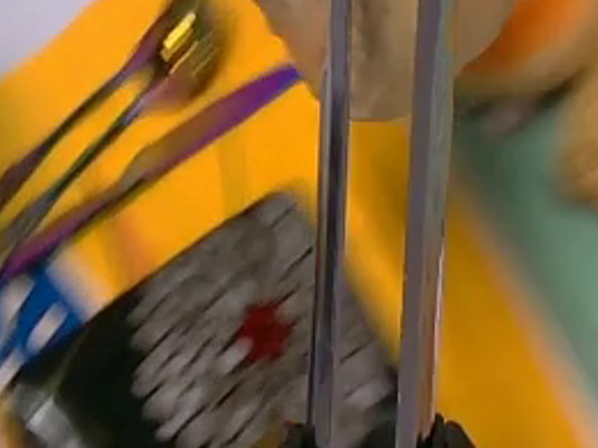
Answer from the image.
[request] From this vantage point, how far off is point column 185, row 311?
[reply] About 44.0 centimetres from the camera.
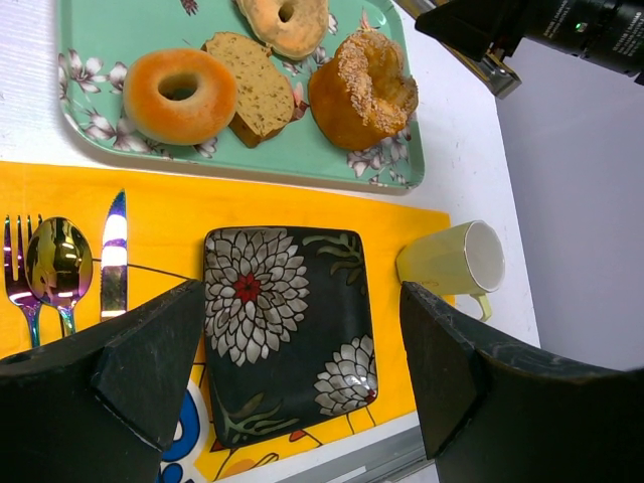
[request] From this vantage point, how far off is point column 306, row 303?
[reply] About 41.5 centimetres from the camera.
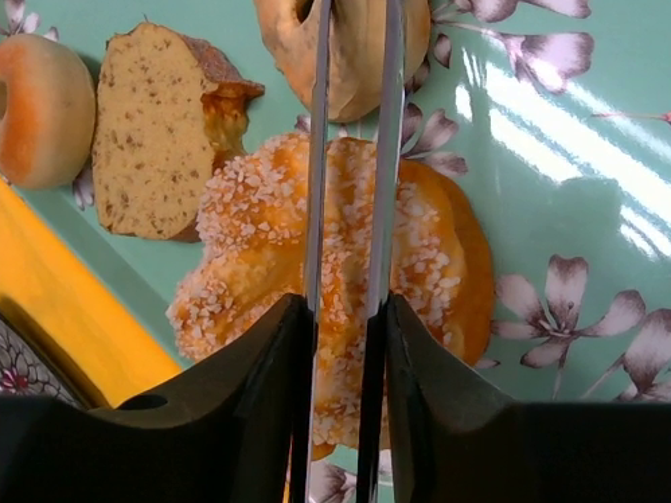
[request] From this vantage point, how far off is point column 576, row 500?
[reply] About 2.9 centimetres from the camera.
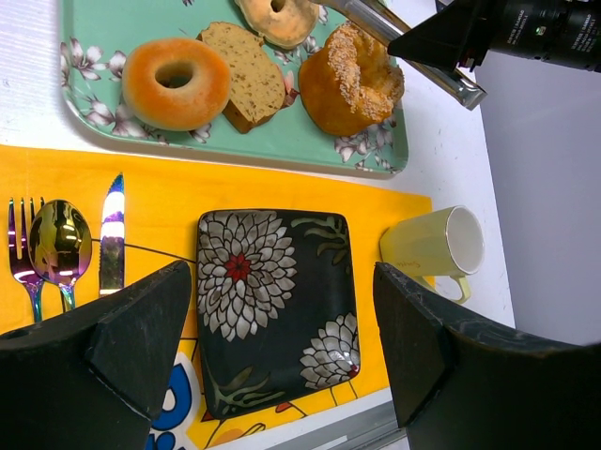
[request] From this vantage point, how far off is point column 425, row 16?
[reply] About 68.5 centimetres from the camera.
